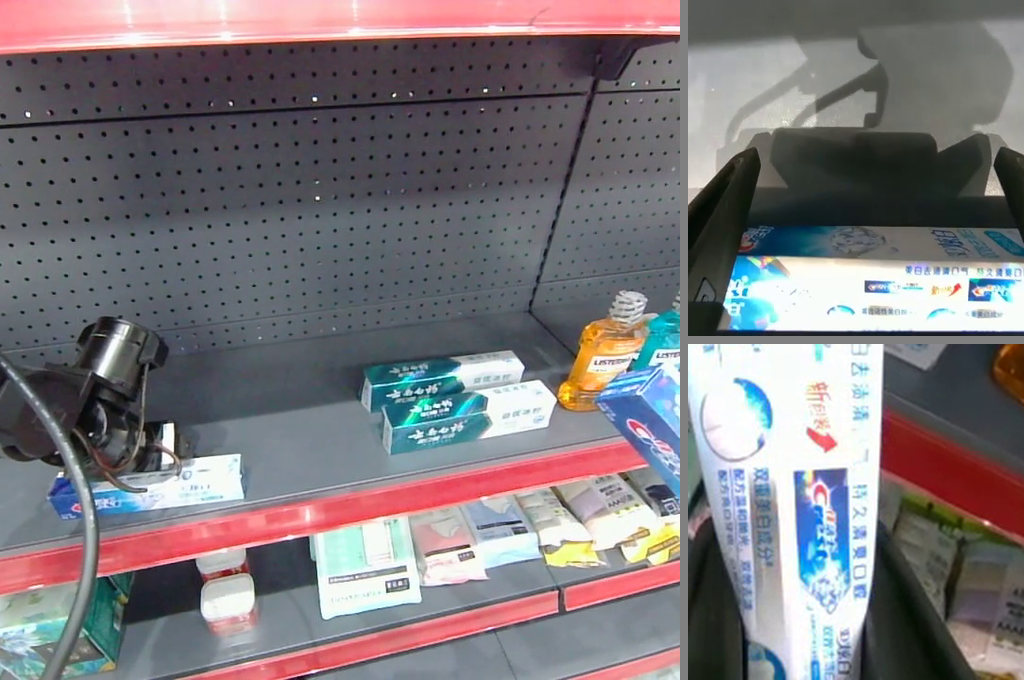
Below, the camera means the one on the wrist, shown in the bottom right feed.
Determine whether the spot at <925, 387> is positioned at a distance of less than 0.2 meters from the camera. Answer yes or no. no
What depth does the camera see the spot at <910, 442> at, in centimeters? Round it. 39 centimeters
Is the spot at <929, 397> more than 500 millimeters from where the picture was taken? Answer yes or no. no
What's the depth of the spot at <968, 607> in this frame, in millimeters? 797 millimeters
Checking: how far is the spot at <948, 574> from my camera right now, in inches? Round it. 32 inches
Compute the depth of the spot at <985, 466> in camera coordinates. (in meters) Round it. 0.39 meters
